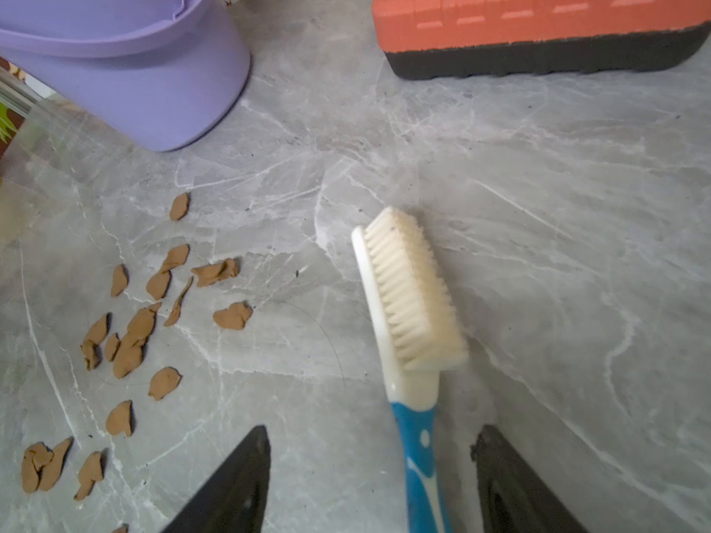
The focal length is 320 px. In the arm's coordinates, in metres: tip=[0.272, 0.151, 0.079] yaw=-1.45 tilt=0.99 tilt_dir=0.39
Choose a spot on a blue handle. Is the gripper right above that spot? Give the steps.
Blue handle: at (419, 445)
Spot straight below the gripper: (412, 442)
Error right in the picture ≈ 0.002 m
Error up in the picture ≈ -0.001 m
Picture right, in the arm's axes = (cos(yaw), sin(yaw)) = (cos(-1.45), sin(-1.45)) = (0.121, -0.993)
Picture up, in the arm's axes = (-sin(yaw), cos(yaw)) = (0.993, 0.121)
Move = error right × picture right + error up × picture up = 0.002 × (0.121, -0.993) + (-0.001) × (0.993, 0.121) = (-0.001, -0.002) m
Target = tip + move = (0.272, 0.151) + (-0.001, -0.002) = (0.271, 0.149) m
Distance to move = √((-0.001)² + (-0.002)²) = 0.002 m
Lined up (within 0.02 m)? 0.002 < 0.02, so yes
